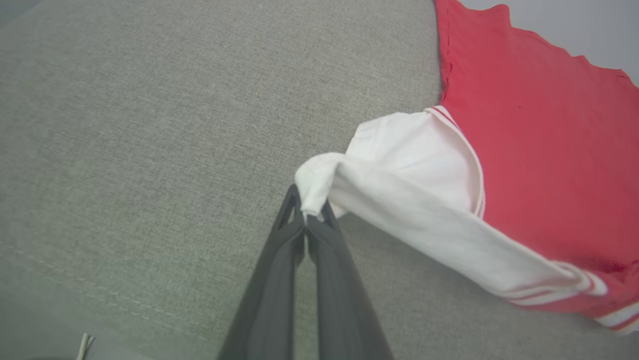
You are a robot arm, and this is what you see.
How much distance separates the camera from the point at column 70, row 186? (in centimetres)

Close to 13.5 centimetres.

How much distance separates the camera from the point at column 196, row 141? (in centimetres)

Close to 15.6 centimetres.

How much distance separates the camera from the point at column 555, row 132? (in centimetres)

Close to 22.5 centimetres.

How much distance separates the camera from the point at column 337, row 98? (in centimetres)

Close to 18.8 centimetres.

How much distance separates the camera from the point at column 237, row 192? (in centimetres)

Close to 14.6 centimetres.

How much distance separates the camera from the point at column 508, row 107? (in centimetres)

Close to 22.7 centimetres.

